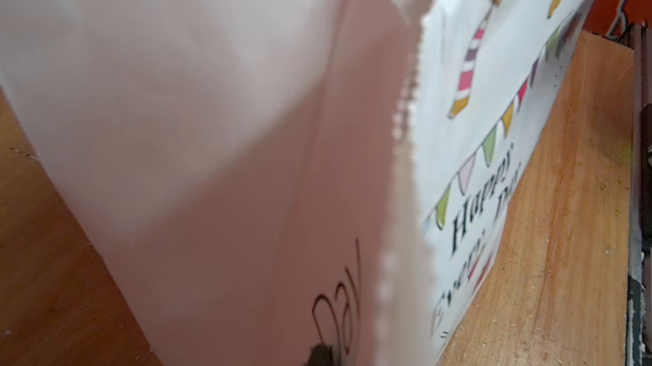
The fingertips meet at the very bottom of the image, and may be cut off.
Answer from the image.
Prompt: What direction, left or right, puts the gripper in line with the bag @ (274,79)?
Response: Left.

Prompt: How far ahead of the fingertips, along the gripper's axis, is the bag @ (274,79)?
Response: 1.1 centimetres.

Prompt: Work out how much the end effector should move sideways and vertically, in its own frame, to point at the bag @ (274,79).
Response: Left 1.5 centimetres, then up 6.5 centimetres.

